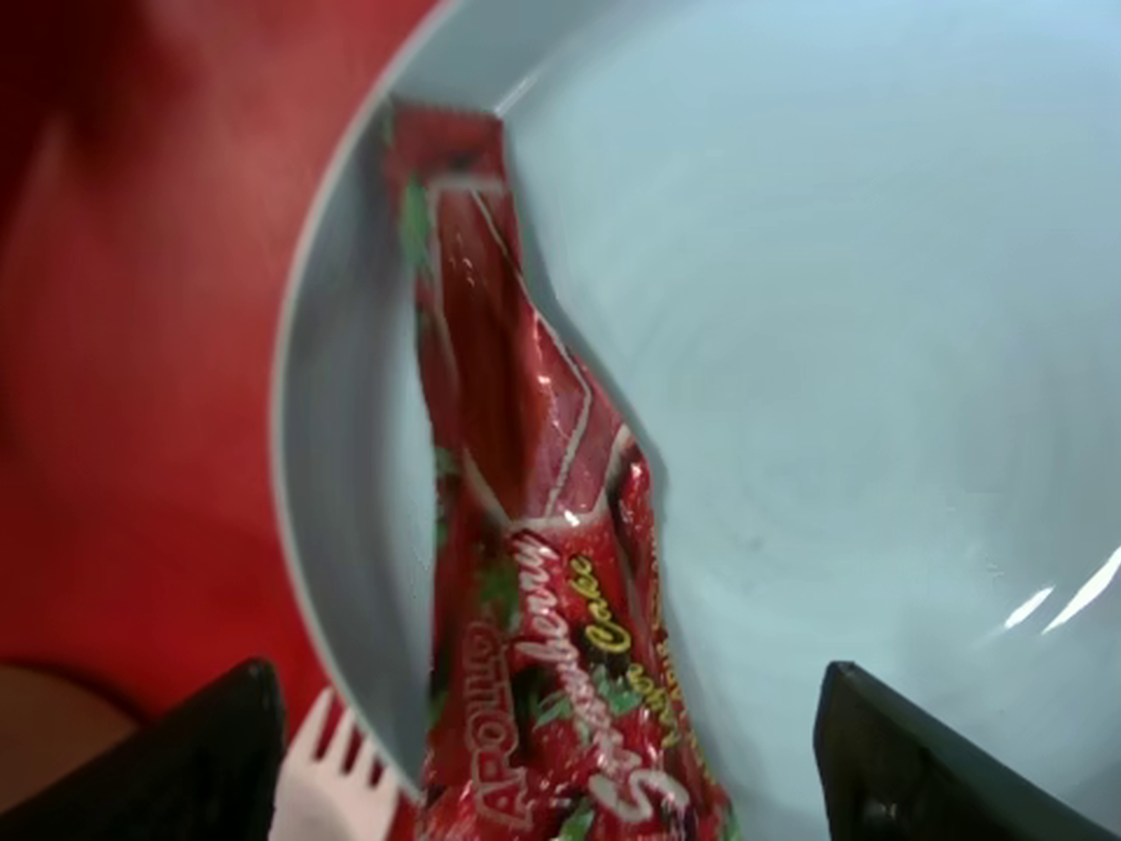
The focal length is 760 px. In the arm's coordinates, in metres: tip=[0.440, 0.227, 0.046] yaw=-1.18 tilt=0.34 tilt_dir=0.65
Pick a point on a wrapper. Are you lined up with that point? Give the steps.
Wrapper: at (564, 751)
Where the gripper would land: (565, 609)
Gap right in the image ≈ 0.000 m
Gap up in the image ≈ -0.024 m
Image right, in the arm's axes = (cos(yaw), sin(yaw)) = (cos(-1.18), sin(-1.18)) = (0.381, -0.925)
Image up, in the arm's axes = (-sin(yaw), cos(yaw)) = (0.925, 0.381)
Move = gap right × image right + gap up × image up = 0.000 × (0.381, -0.925) + (-0.024) × (0.925, 0.381) = (-0.022, -0.009) m
Target = tip + move = (0.440, 0.227) + (-0.022, -0.009) = (0.418, 0.218) m
Distance to move = √((-0.022)² + (-0.009)²) = 0.024 m
Lined up (within 0.02 m)? 0.024 ≥ 0.02, so no
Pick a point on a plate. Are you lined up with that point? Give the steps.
Plate: at (916, 220)
Where the gripper would land: (565, 609)
Gap right in the image ≈ 0.057 m
Gap up in the image ≈ 0.064 m
Image right, in the arm's axes = (cos(yaw), sin(yaw)) = (cos(-1.18), sin(-1.18)) = (0.381, -0.925)
Image up, in the arm's axes = (-sin(yaw), cos(yaw)) = (0.925, 0.381)
Move = gap right × image right + gap up × image up = 0.057 × (0.381, -0.925) + 0.064 × (0.925, 0.381) = (0.081, -0.028) m
Target = tip + move = (0.440, 0.227) + (0.081, -0.028) = (0.521, 0.199) m
Distance to move = √(0.081² + (-0.028)²) = 0.086 m
Lined up (within 0.02 m)? 0.086 ≥ 0.02, so no
